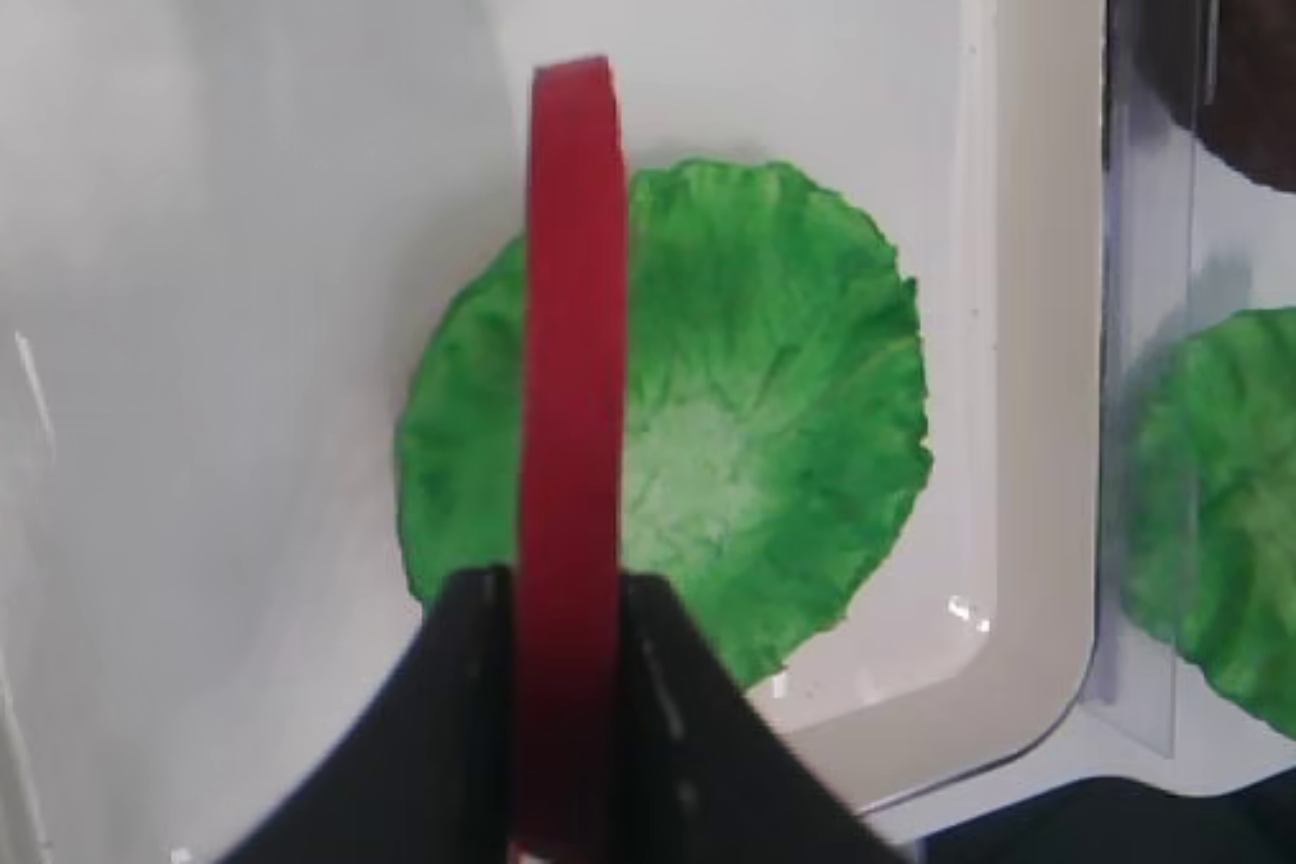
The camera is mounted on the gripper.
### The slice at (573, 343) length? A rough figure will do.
Probably 7 centimetres.

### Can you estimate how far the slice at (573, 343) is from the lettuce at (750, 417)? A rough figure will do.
approx 17 centimetres

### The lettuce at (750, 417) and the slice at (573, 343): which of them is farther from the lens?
It's the lettuce.

